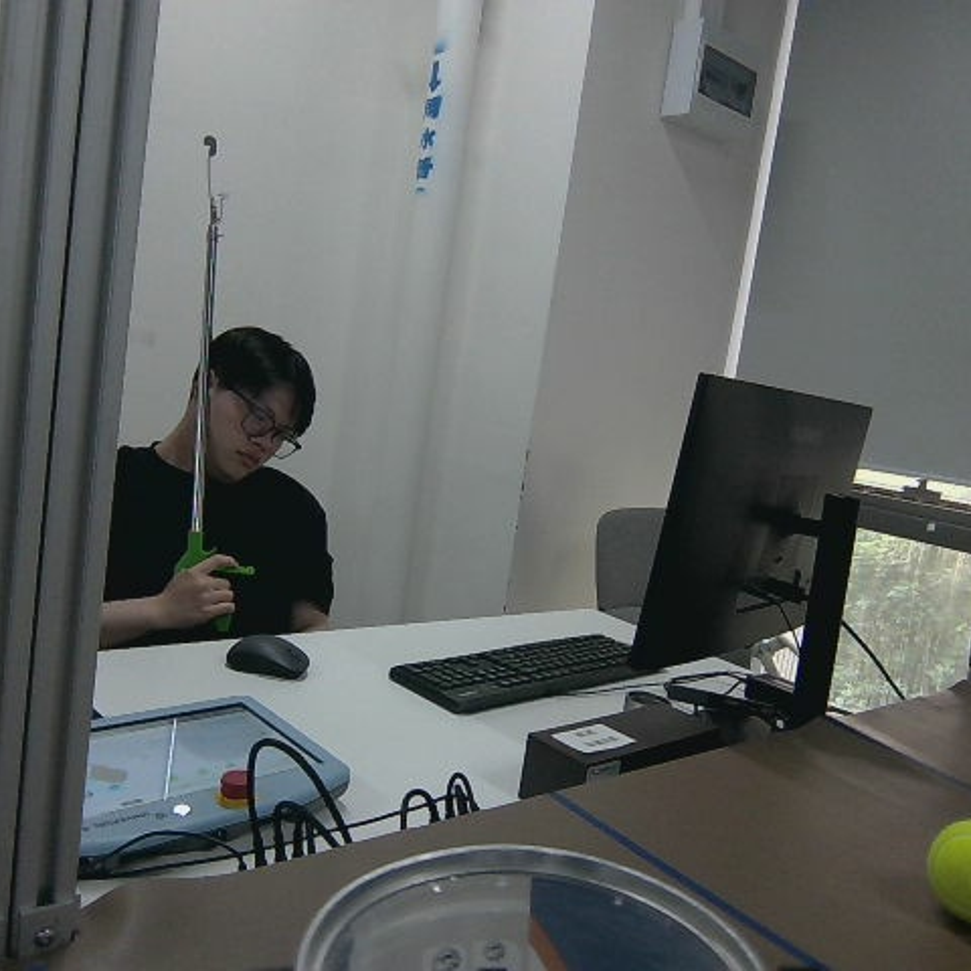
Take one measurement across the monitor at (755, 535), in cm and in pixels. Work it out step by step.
Real span ≈ 32.4 cm
Opposite edges: (732, 658), (783, 390)
Span in pixels = √((783 - 732)² + (658 - 390)²) = 273 px
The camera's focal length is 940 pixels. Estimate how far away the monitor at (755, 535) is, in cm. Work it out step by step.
Depth = focal length · real span / span in pixels = 940 · 32.4 / 273 = 111.6 cm
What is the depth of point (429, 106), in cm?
243.1
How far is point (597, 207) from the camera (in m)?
2.364
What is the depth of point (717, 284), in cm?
273.8
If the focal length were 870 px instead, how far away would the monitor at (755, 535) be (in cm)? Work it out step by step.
Depth = focal length · real span / span in pixels = 870 · 32.4 / 273 = 103.3 cm
